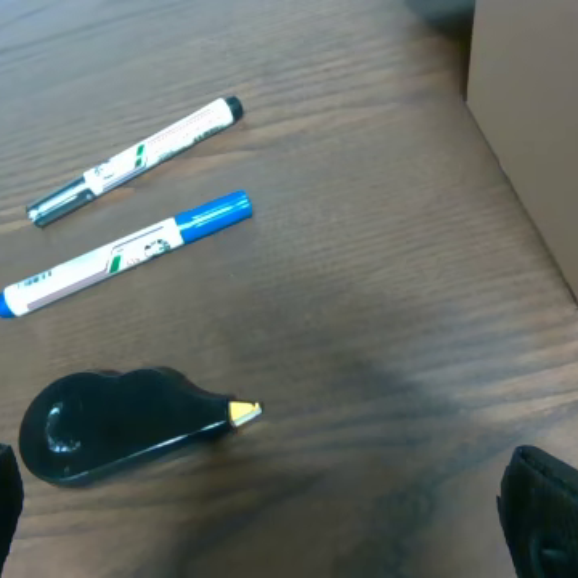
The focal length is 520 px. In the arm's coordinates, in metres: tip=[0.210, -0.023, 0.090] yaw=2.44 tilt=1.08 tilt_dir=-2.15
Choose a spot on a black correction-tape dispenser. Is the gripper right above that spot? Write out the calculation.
Black correction-tape dispenser: at (108, 419)
Spot straight below the gripper: (319, 556)
Offset right in the image ≈ -0.078 m
Offset up in the image ≈ 0.048 m
Image right, in the arm's axes = (cos(yaw), sin(yaw)) = (cos(2.44), sin(2.44)) = (-0.764, 0.645)
Image up, in the arm's axes = (-sin(yaw), cos(yaw)) = (-0.645, -0.764)
Move = offset right × image right + offset up × image up = -0.078 × (-0.764, 0.645) + 0.048 × (-0.645, -0.764) = (0.029, -0.087) m
Target = tip + move = (0.210, -0.023) + (0.029, -0.087) = (0.239, -0.110) m
Distance to move = √(0.029² + (-0.087)²) = 0.092 m
Lined up (within 0.02 m)? 0.092 ≥ 0.02, so no
